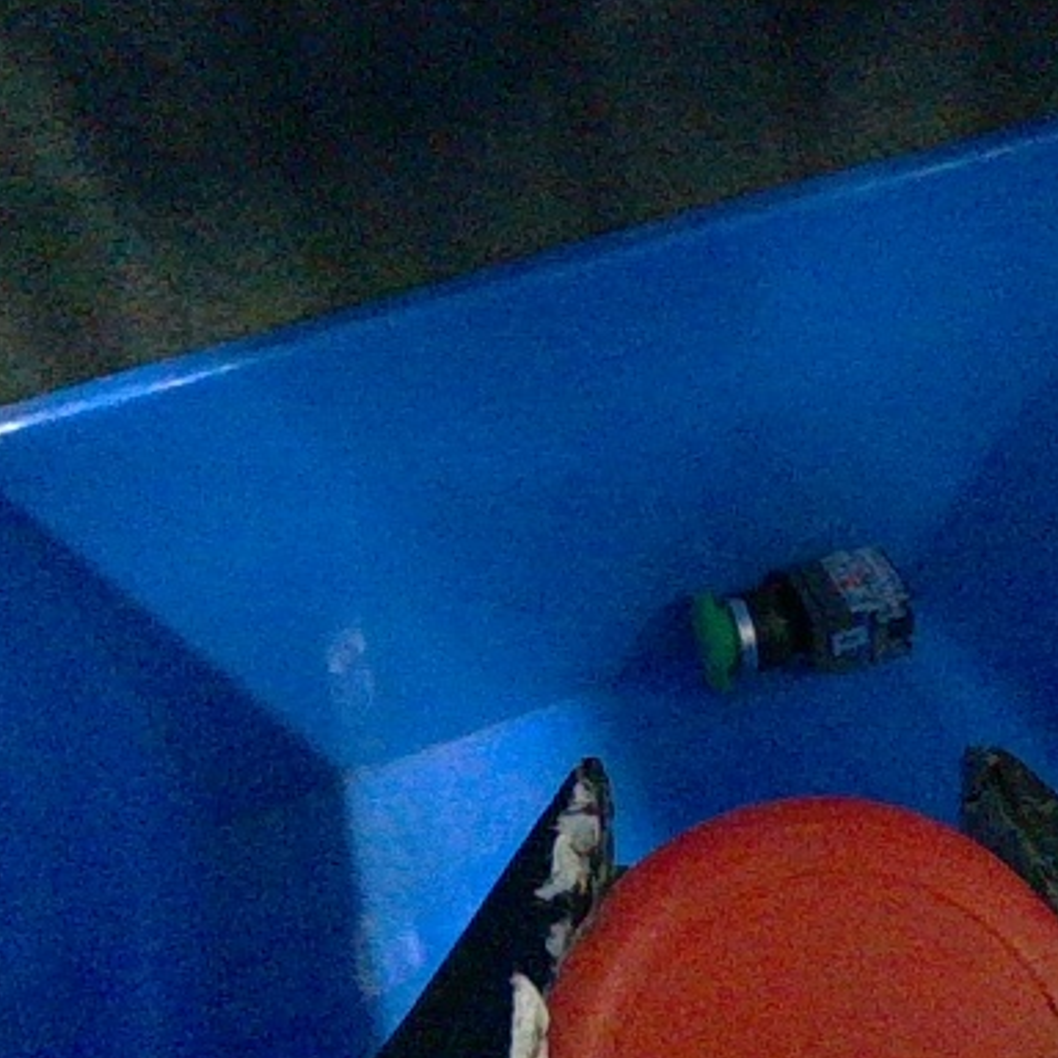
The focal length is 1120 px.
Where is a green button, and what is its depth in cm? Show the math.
Location: (800, 621)
Edges: (701, 645), (907, 594)
Size in pixels = √((907 − 701)² + (645 − 594)²) = 212 px
Actual size ≈ 7.4 cm
Distance from the camera = focal length × actual size ÷ size in pixels = 1120 × 7.4 ÷ 212 = 39.1 cm
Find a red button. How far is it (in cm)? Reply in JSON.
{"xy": [833, 1004], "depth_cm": 6.9}
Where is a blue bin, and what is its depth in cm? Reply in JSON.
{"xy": [202, 546], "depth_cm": 32.3}
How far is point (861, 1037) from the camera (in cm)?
6.7
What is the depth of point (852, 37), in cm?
33.4
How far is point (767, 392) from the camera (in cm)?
36.5
